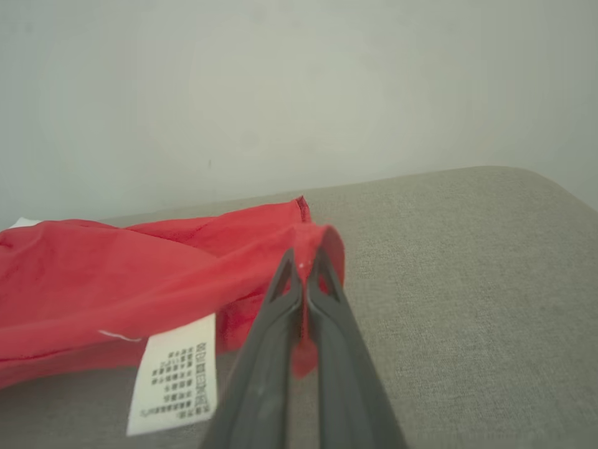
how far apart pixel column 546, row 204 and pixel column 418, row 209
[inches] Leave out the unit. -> 5.5
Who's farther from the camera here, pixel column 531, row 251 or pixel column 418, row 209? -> pixel column 418, row 209
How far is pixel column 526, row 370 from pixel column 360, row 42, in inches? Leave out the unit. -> 18.4
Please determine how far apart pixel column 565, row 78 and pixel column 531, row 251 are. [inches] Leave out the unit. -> 15.8
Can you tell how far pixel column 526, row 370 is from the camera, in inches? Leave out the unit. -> 7.0
